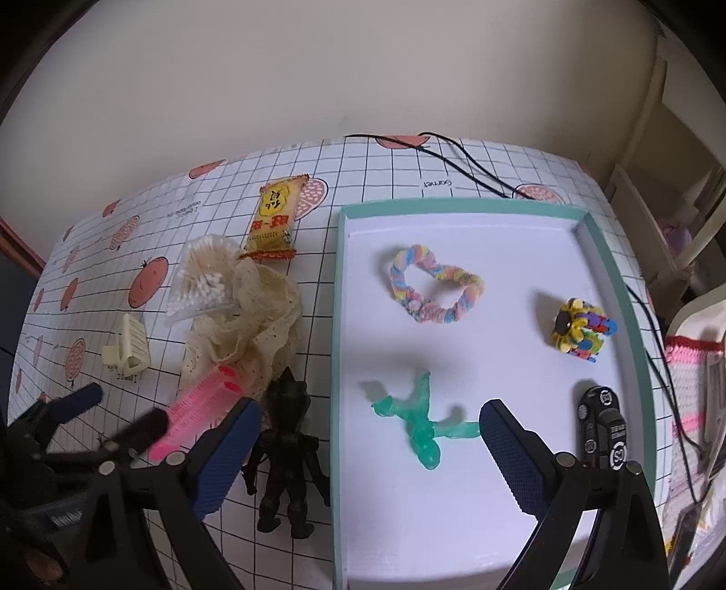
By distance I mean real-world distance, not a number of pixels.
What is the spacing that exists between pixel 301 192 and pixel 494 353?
0.785ft

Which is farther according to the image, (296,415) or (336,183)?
(336,183)

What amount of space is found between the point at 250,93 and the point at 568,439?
20.51 inches

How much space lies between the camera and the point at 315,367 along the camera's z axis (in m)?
0.190

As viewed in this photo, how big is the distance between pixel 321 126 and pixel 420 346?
0.351 m

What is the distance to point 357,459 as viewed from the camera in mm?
159

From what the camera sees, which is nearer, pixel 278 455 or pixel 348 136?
pixel 278 455

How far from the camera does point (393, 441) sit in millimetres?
161

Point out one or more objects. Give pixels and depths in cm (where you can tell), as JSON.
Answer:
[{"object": "small black car", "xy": [604, 430]}, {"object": "teal-rimmed tray", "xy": [338, 363], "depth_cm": 16.4}, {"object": "colourful bead toy", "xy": [581, 331], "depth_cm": 14.4}]

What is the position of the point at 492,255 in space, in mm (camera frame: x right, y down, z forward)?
(101, -51, 206)

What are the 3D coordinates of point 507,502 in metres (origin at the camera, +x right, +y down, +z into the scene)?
(0.091, 0.118, 0.134)

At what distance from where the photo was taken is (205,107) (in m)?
0.279

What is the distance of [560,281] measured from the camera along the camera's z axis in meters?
0.190

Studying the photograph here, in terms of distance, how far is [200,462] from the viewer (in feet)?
0.206

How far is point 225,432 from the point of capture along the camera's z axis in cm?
7.8

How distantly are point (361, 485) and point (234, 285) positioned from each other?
16.5 cm

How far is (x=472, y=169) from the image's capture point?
0.262m
